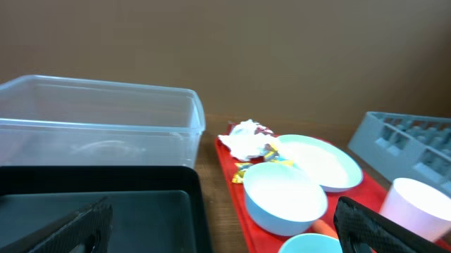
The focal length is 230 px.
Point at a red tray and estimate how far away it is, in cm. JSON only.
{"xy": [368, 193], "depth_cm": 42.6}
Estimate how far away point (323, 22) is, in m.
0.579
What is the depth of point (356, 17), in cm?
58.7
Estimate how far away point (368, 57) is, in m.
0.649
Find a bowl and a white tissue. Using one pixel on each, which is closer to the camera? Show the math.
Bowl: pixel (285, 200), depth: about 35.3 cm
White tissue: pixel (244, 143), depth: about 44.4 cm
Compare the depths: 35.3 < 44.4
Closer to the camera: bowl
